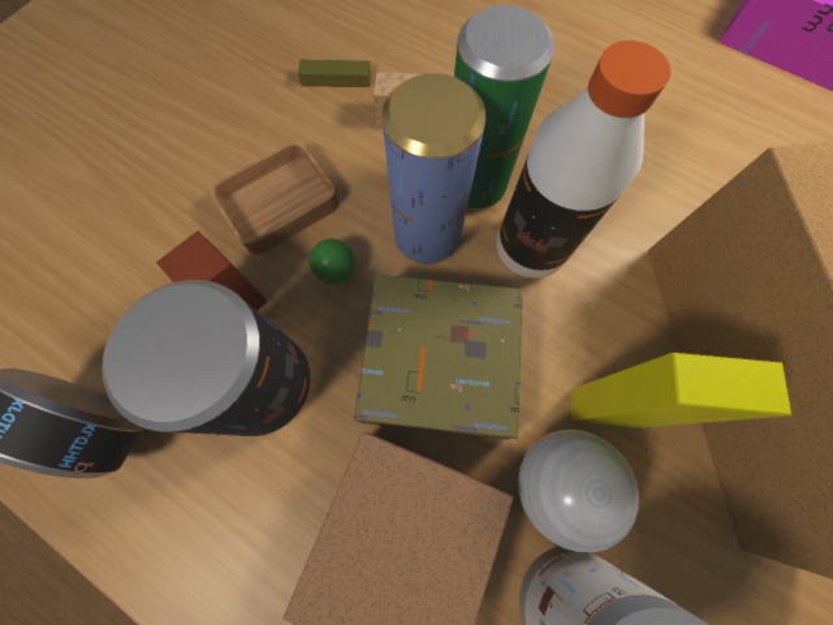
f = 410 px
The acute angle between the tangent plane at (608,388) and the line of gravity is 0°.
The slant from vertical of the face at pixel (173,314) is 90°.
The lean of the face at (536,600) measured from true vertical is 0°.
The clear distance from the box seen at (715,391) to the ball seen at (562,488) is 0.009 m.
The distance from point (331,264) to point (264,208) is 0.095 m.
